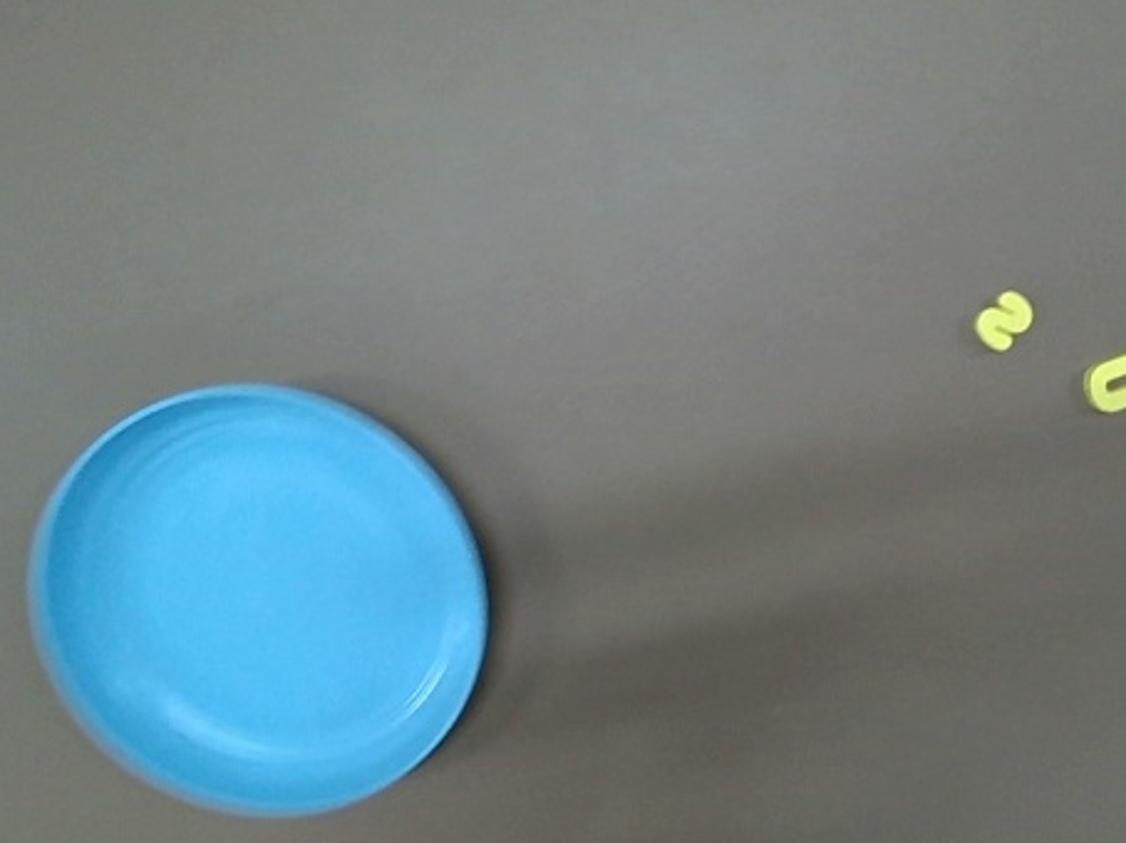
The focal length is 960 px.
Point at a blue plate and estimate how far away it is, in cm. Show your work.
Pixel: (256, 581)
Opposite edges: (99, 438), (420, 759)
Size in pixels = √((420 - 99)² + (759 - 438)²) = 454 px
Real size ≈ 19.7 cm
Distance from the camera = focal length × real size / size in pixels = 960 × 19.7 / 454 = 41.7 cm
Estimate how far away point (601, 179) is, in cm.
41.4
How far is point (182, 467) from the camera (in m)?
0.426
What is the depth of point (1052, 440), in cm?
44.4
